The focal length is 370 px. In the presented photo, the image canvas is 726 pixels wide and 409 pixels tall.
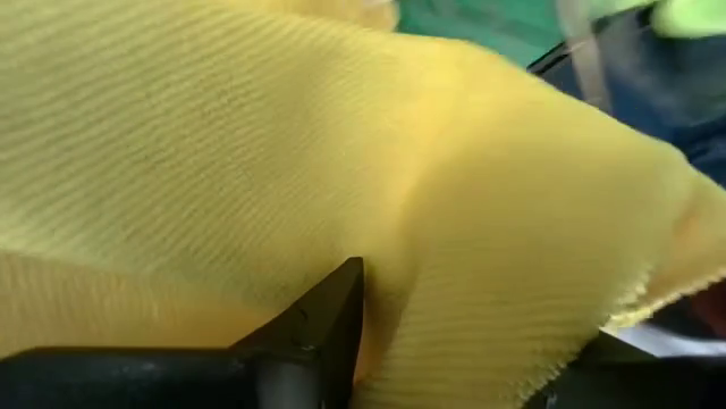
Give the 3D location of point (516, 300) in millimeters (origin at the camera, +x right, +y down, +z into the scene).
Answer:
(29, 18, 71)

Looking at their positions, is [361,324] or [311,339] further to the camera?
[361,324]

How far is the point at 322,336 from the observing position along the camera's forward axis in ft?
0.199

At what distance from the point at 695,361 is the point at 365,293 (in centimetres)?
7.2

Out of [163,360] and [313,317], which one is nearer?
[163,360]

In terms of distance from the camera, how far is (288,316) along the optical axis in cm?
6.8

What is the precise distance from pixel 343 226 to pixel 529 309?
54 millimetres

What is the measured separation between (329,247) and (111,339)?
59 mm

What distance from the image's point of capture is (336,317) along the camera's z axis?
68 mm

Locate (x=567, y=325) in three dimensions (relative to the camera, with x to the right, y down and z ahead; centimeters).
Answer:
(3.4, 2.0, 6.1)

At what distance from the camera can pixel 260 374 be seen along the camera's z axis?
1.40 inches

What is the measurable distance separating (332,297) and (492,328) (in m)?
0.032

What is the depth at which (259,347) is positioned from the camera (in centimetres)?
5.6

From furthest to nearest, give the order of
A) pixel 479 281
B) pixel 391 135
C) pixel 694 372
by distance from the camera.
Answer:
pixel 391 135 → pixel 479 281 → pixel 694 372

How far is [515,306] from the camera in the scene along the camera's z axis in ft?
0.230

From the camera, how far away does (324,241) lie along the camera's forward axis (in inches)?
4.08

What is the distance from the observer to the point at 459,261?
8.2 centimetres
